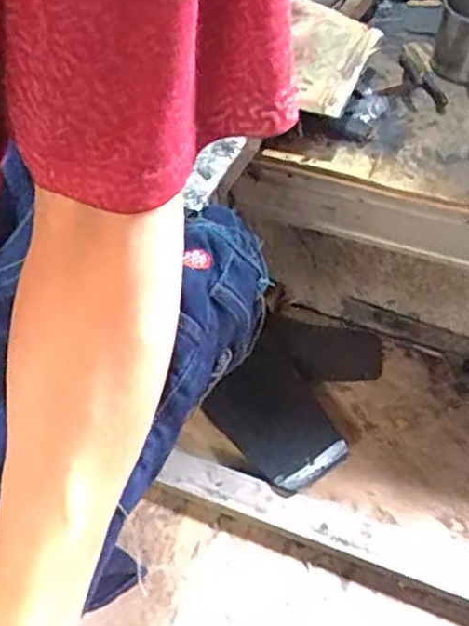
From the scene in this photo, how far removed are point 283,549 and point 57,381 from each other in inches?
39.26

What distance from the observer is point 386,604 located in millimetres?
1155

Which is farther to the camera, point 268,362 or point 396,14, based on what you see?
point 268,362

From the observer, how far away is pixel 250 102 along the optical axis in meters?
0.305

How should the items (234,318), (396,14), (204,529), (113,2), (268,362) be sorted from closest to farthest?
(113,2) < (234,318) < (396,14) < (204,529) < (268,362)

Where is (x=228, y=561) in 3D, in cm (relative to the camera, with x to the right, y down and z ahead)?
(-1.2, 43.7, 121.6)

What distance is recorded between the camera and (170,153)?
28.1cm

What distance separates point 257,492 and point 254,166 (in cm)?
77.0

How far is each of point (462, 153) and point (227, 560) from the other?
86.7 cm

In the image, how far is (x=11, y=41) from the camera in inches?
9.62

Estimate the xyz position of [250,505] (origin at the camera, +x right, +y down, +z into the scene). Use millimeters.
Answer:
(28, 344, 1235)

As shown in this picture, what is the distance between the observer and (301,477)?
124.6 centimetres

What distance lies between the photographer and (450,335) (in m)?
1.393

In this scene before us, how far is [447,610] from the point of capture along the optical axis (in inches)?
45.76

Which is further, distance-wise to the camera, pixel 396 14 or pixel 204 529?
pixel 204 529

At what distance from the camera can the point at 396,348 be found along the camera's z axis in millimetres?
1413

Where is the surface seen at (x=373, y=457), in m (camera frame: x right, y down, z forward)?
(0.260, 0.269, 1.294)

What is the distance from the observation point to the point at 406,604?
1.168m

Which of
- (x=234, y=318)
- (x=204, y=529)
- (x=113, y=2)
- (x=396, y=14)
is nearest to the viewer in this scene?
(x=113, y=2)

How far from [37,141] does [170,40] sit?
0.253 ft

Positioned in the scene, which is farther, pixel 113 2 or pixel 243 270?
pixel 243 270

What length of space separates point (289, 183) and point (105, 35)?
41.6 cm

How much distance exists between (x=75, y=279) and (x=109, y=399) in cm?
5.7
